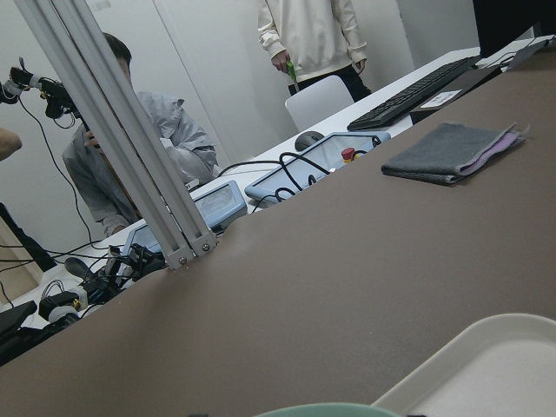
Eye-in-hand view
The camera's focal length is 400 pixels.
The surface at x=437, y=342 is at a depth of two hundred sixty-five millimetres.
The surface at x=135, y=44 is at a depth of two thousand two hundred twenty-three millimetres.
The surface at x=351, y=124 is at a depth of one thousand one hundred fourteen millimetres.
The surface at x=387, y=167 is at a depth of five hundred twenty millimetres.
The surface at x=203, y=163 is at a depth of one thousand three hundred sixty-nine millimetres.
